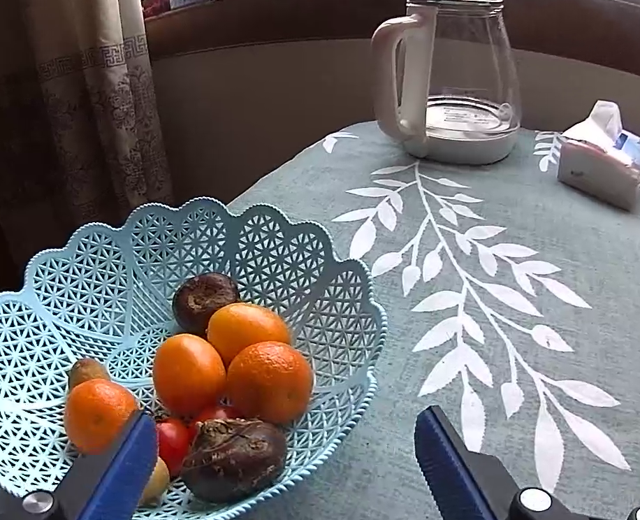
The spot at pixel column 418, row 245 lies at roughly 32.2 centimetres from the camera.
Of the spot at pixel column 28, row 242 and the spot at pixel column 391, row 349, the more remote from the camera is the spot at pixel column 28, row 242.
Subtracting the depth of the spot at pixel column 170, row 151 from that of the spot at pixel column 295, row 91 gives -23.8 centimetres.
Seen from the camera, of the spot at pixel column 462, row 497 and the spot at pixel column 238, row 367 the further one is the spot at pixel column 238, row 367.
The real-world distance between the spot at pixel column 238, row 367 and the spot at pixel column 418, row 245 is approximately 18.6 centimetres.
